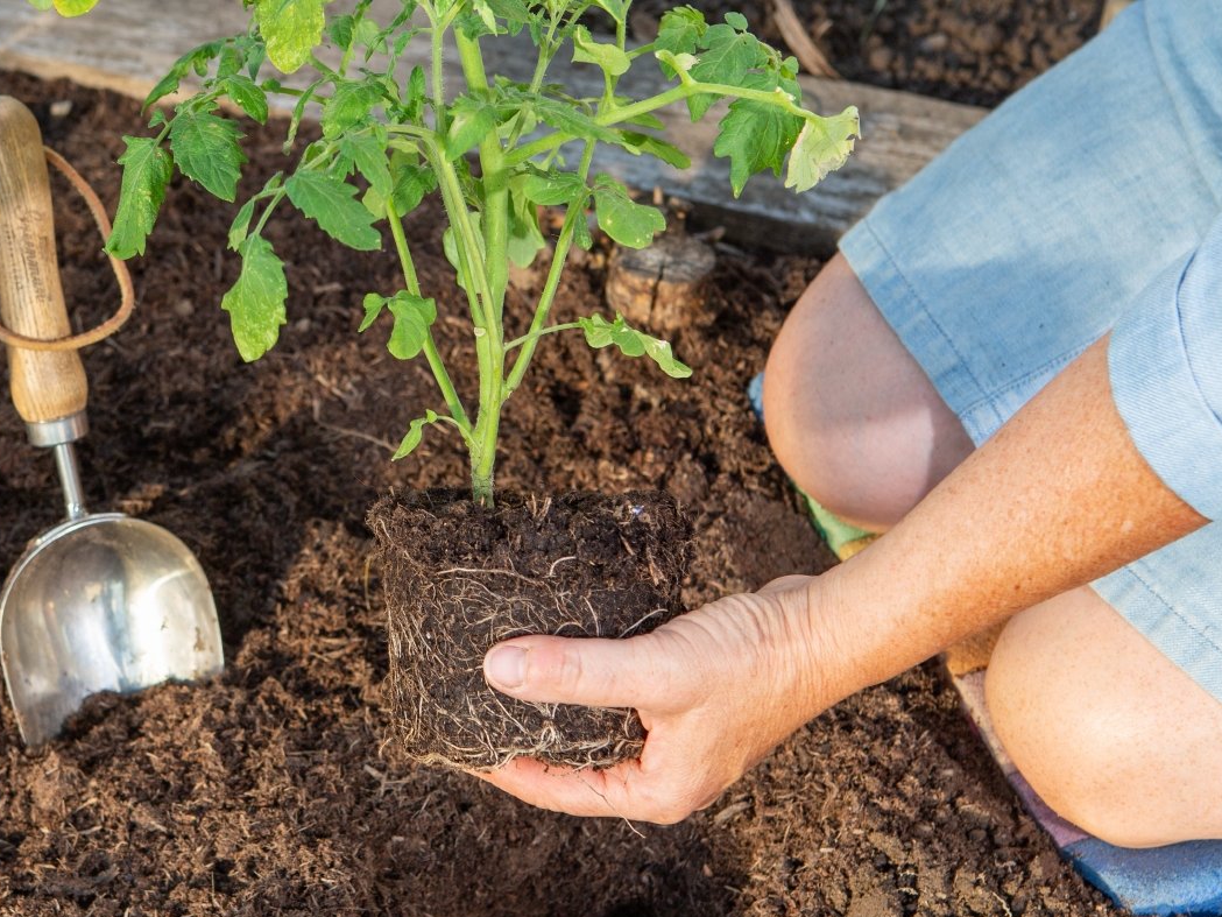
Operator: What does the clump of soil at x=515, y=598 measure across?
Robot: 10.5 cm
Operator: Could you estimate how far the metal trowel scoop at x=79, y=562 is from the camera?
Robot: 88.5 cm
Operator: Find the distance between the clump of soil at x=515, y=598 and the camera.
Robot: 76.9 cm
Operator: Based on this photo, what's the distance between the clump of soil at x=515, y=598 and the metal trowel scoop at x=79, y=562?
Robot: 18.9 cm
